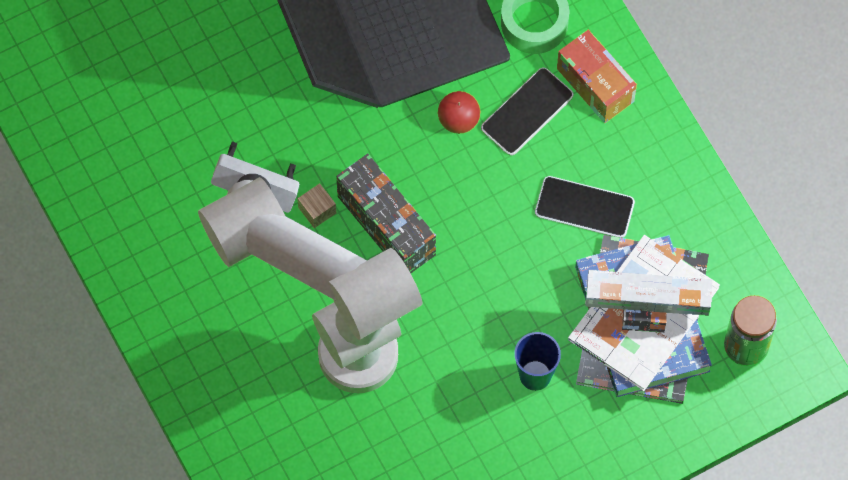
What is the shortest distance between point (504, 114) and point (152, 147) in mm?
562

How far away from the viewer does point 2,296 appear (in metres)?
6.20

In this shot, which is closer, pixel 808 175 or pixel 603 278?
pixel 603 278

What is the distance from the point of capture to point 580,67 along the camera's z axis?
18.058 feet

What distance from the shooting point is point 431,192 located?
18.077 ft

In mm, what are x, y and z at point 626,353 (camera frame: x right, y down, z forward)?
(311, 174, 5352)

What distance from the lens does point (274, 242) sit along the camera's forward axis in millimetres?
5016

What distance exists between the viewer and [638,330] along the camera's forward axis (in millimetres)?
5361

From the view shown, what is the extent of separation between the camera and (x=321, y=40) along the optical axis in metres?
5.47

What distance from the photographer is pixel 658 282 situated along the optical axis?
5297mm

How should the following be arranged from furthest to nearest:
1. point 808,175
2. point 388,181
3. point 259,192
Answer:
point 808,175 > point 388,181 > point 259,192

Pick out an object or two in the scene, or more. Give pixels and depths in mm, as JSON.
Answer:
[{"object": "jar", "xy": [750, 330], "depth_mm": 5275}]

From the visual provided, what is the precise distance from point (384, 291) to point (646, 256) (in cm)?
62.5

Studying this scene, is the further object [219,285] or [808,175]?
[808,175]

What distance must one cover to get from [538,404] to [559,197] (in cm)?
34.2

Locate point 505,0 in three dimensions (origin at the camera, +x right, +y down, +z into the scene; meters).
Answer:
(0.130, -0.383, 5.571)

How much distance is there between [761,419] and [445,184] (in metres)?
0.62

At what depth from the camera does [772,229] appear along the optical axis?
246.00 inches
